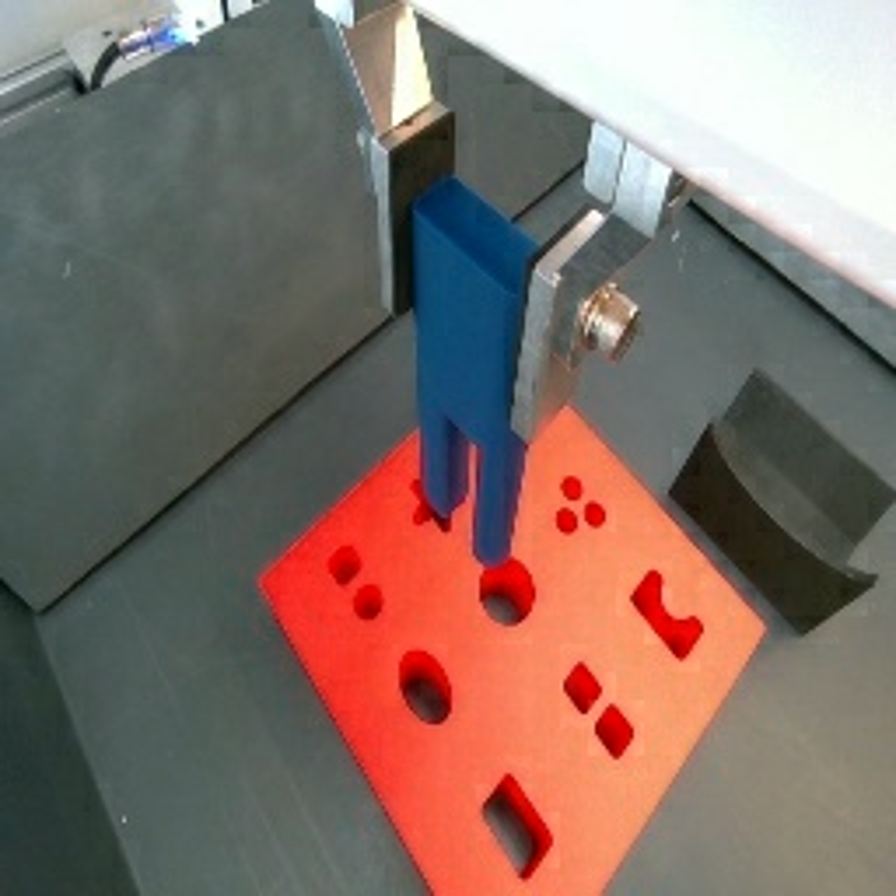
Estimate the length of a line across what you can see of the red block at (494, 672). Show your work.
True size ≈ 22.8 cm
Opposite edges: (371, 781), (668, 520)
Apparent size = √((668 − 371)² + (781 − 520)²) = 395 px
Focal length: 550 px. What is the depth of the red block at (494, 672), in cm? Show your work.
Distance from the camera = focal length × true size ÷ apparent size = 550 × 22.8 ÷ 395 = 31.7 cm
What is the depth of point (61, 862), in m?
0.29
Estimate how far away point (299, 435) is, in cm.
45.3
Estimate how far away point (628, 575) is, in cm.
35.5
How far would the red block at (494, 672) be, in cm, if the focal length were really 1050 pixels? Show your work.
Distance from the camera = focal length × true size ÷ apparent size = 1050 × 22.8 ÷ 395 = 60.6 cm
